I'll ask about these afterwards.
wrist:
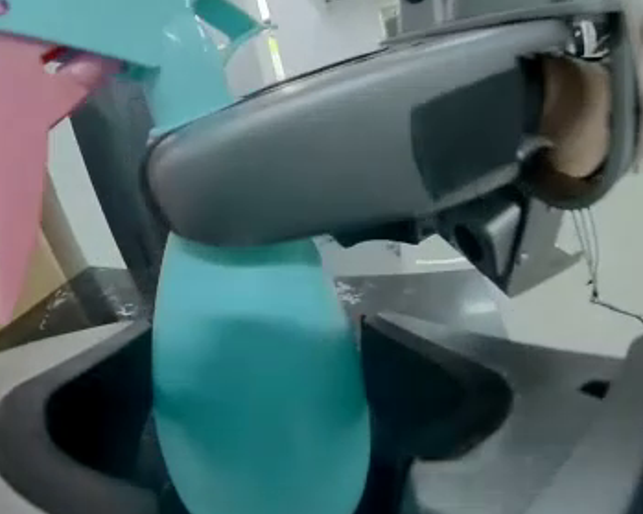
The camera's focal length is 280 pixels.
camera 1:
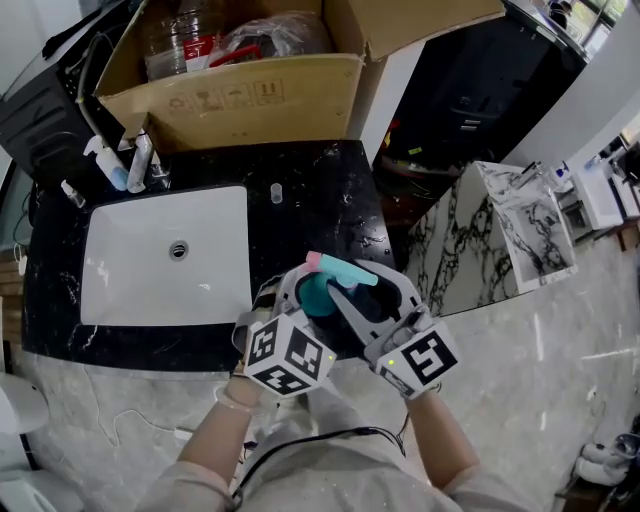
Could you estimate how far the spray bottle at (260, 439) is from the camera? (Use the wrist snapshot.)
It's 3 inches away.
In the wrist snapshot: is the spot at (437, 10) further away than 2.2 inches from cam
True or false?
True.
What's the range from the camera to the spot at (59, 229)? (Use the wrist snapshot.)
About 18 inches.
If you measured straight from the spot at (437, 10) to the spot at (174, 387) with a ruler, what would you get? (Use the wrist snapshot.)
7 inches or so.
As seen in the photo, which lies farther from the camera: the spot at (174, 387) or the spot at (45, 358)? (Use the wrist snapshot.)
That would be the spot at (174, 387).
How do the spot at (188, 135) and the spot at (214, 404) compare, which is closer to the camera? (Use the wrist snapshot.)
The spot at (188, 135).
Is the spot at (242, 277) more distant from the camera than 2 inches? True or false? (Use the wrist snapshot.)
True.
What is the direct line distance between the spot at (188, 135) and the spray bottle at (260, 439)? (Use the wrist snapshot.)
Estimated: 3 inches.
